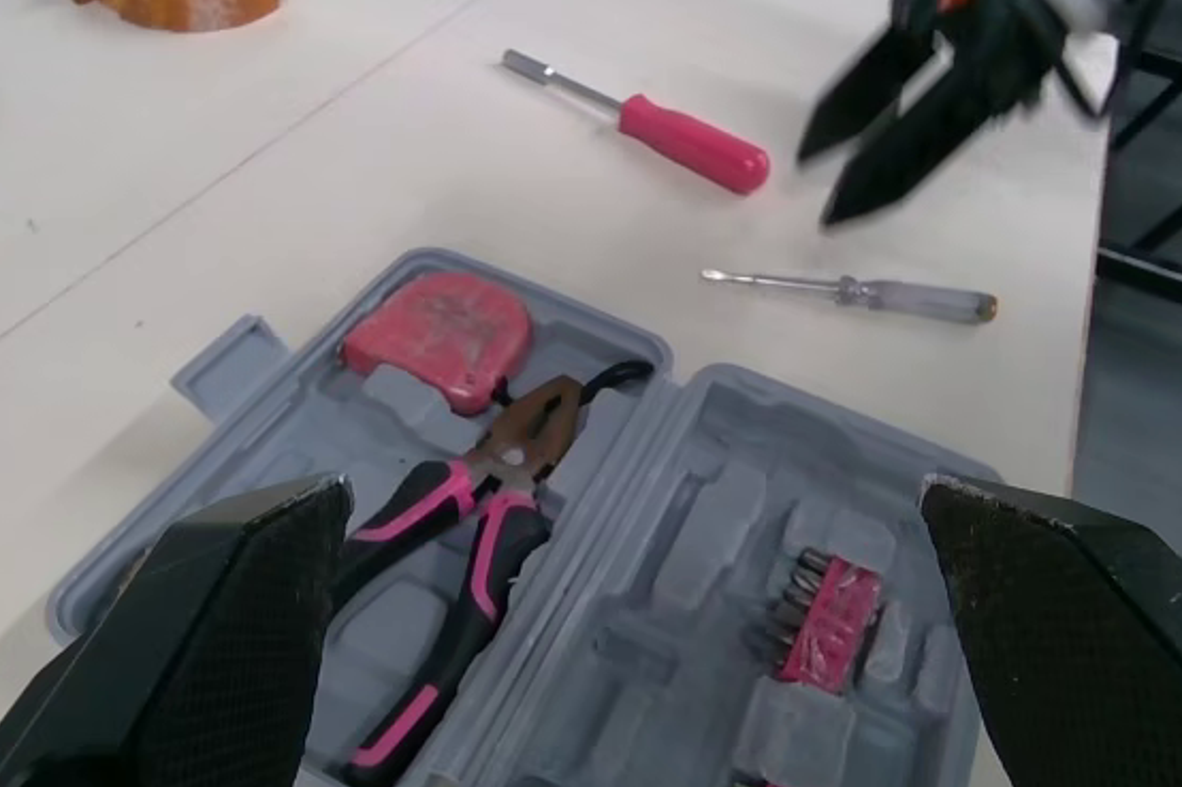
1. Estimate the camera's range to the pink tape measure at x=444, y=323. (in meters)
About 0.320 m from the camera.
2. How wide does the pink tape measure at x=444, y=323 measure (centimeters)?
My estimate is 5.9 cm.
